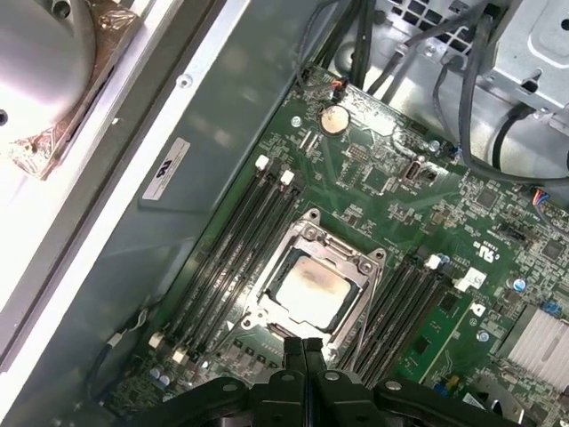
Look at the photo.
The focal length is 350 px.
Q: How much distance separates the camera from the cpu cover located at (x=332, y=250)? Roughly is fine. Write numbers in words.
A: twenty-five centimetres
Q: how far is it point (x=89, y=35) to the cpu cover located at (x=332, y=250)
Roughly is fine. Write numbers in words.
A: twenty-five centimetres
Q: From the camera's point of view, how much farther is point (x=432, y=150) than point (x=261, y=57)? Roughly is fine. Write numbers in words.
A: seven centimetres
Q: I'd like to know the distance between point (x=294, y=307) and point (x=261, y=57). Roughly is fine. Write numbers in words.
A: sixteen centimetres
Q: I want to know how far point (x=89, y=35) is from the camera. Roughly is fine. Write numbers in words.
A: twenty-eight centimetres
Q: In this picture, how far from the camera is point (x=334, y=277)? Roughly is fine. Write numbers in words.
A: twenty-five centimetres
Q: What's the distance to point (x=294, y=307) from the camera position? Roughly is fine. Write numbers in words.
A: twenty-five centimetres
